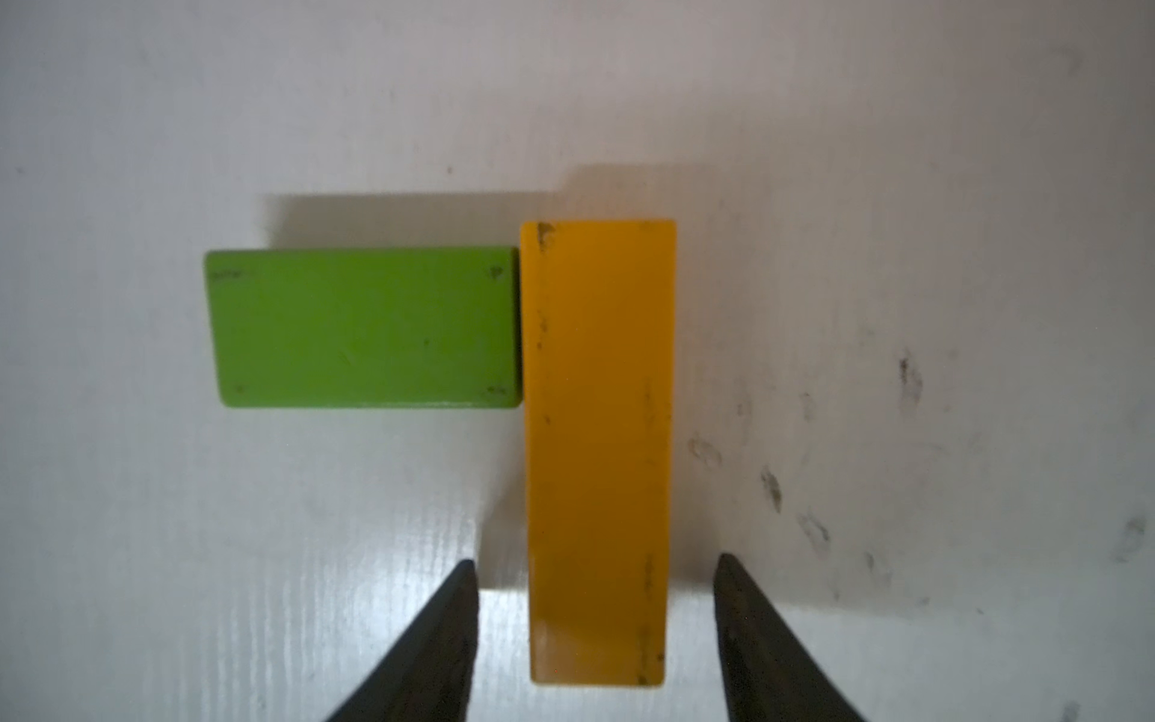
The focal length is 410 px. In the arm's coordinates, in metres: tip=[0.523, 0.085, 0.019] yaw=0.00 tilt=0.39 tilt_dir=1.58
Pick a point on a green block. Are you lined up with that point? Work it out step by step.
Green block: pixel (338, 329)
Spot straight below the gripper: (585, 586)
Error right in the image ≈ -0.046 m
Error up in the image ≈ 0.056 m
Image right, in the arm's axes = (cos(yaw), sin(yaw)) = (cos(0.00), sin(0.00)) = (1.000, 0.000)
Image up, in the arm's axes = (-sin(yaw), cos(yaw)) = (0.000, 1.000)
Move = error right × image right + error up × image up = -0.046 × (1.000, 0.000) + 0.056 × (0.000, 1.000) = (-0.046, 0.056) m
Goal = tip + move = (0.523, 0.085) + (-0.046, 0.056) = (0.477, 0.141) m
Distance to move = √((-0.046)² + 0.056²) = 0.072 m
Lined up (within 0.02 m)? 0.072 ≥ 0.02, so no
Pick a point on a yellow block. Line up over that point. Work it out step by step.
Yellow block: pixel (567, 311)
Spot straight below the gripper: (585, 586)
Error right in the image ≈ -0.004 m
Error up in the image ≈ 0.059 m
Image right, in the arm's axes = (cos(yaw), sin(yaw)) = (cos(0.00), sin(0.00)) = (1.000, 0.000)
Image up, in the arm's axes = (-sin(yaw), cos(yaw)) = (0.000, 1.000)
Move = error right × image right + error up × image up = -0.004 × (1.000, 0.000) + 0.059 × (0.000, 1.000) = (-0.004, 0.059) m
Goal = tip + move = (0.523, 0.085) + (-0.004, 0.059) = (0.519, 0.144) m
Distance to move = √((-0.004)² + 0.059²) = 0.059 m
Lined up before the move (within 0.02 m)? 0.059 ≥ 0.02, so no
